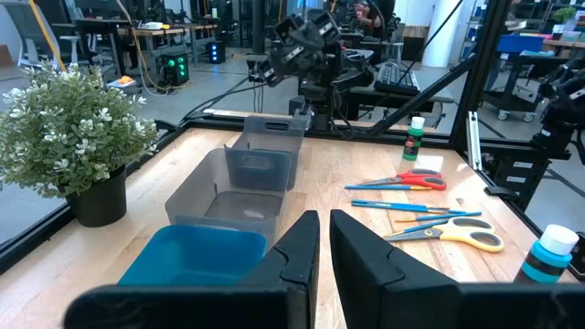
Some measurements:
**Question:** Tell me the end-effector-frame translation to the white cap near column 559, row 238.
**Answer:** Right by 27.0 cm, down by 12.2 cm and forward by 17.0 cm.

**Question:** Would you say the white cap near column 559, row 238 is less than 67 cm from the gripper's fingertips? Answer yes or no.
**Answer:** Yes.

